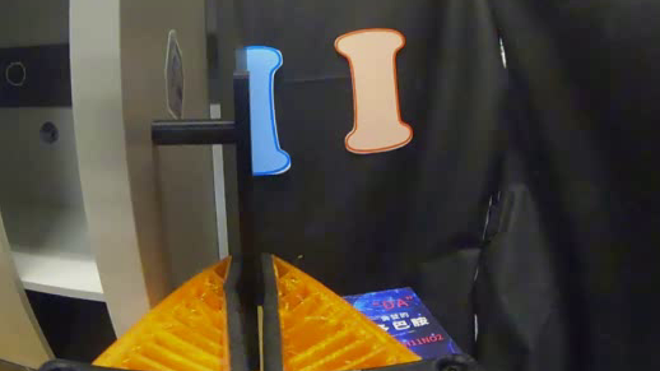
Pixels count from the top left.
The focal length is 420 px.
Is the spot at <506, 346> located more distant from the camera compared to the spot at <142, 268>?
Yes
Guess how far the spot at <322, 356> is from the lens. No need to be exact. Tell me briefly.
The depth of the spot at <322, 356> is 9 cm.
is the spot at <310, 163> closer than 200 cm to the camera
Yes
Please compute the straight-line distance between the spot at <511, 84> and the spot at <322, 356>. No need to be exact. Tell me briefly.
The spot at <322, 356> lies at a distance from the spot at <511, 84> of about 93 cm.
What's the depth to the spot at <531, 109>? No need to be exact. Tell me briefly.
Seen from the camera, the spot at <531, 109> lies at a depth of 82 cm.
